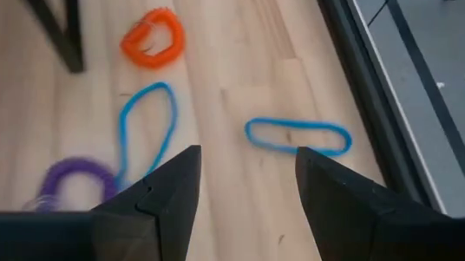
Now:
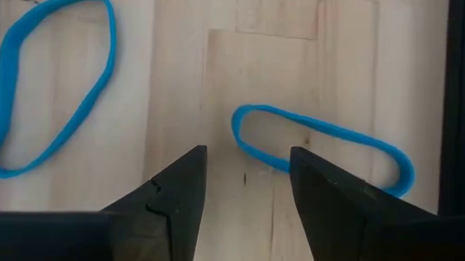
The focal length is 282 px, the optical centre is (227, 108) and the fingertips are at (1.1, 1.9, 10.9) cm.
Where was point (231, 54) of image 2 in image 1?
[234, 99]
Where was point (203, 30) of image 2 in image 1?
[217, 91]
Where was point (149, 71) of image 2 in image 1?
[194, 116]
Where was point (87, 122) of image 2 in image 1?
[166, 150]
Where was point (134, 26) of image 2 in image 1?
[181, 96]
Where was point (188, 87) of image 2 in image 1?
[216, 119]
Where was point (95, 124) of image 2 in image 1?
[171, 151]
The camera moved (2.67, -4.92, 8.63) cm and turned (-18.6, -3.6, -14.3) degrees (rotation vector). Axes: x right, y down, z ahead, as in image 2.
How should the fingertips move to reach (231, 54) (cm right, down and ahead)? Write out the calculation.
Same point in image 1: (234, 99)
Lens distortion: small
Without the rotation = (234, 99) rotated by (18.6, 3.6, 14.3) degrees = (267, 8)
Parallax in y = 8 − 54 = -46 px
Pixels from centre = 8 − 108 = -100 px
Depth = (focal length × move down − pixels from centre × move ahead) / parallax = (282 × (-4.92) − (-100) × 8.63) / (-46) = (-1387.44 − (-863)) / (-46) = -524.44 / (-46) = 11.4 cm
Right of the camera = (x − centre x) × depth / focal length = (231 − 227) × 11.4 / 282 = 0.2 cm
Down from the camera = (y − centre y) × depth / focal length = (54 − 108) × 11.4 / 282 = -2.2 cm
Offset = (right, down, depth) − fingertips = (0.2, -2.2, 11.4) − (1.1, 1.9, 10.9) = (-0.9, -4.1, 0.5) cm
Would closing now pinch that exact spot? no
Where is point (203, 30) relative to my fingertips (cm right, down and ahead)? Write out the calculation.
Same point in image 1: (217, 91)
Lens distortion: small
Without the rotation = (217, 91) rotated by (18.6, 3.6, 14.3) degrees = (252, -5)
Parallax in x = 252 − 203 = 49 px
Pixels from centre = 252 − 227 = 25 px
Depth = (focal length × move right − pixels from centre × move ahead) / parallax = (282 × 2.67 − 25 × 8.63) / 49 = (752.94 − 215.75) / 49 = 537.19 / 49 = 11.0 cm
Right of the camera = (x − centre x) × depth / focal length = (203 − 227) × 11.0 / 282 = -0.9 cm
Down from the camera = (y − centre y) × depth / focal length = (30 − 108) × 11.0 / 282 = -3.0 cm
Offset = (right, down, depth) − fingertips = (-0.9, -3.0, 11.0) − (1.1, 1.9, 10.9) = (-2.0, -4.9, 0.1) cm
Would closing now pinch that exact spot? no
